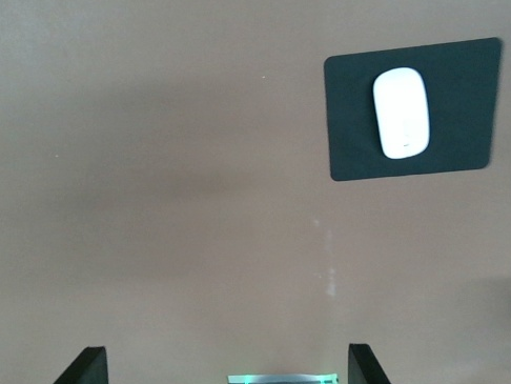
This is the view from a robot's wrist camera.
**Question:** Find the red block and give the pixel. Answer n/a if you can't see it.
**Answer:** n/a

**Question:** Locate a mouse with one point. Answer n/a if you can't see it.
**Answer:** <401, 113>

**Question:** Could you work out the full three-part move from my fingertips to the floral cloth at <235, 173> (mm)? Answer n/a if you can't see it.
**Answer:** n/a

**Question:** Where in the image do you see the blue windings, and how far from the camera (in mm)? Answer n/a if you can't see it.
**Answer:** n/a

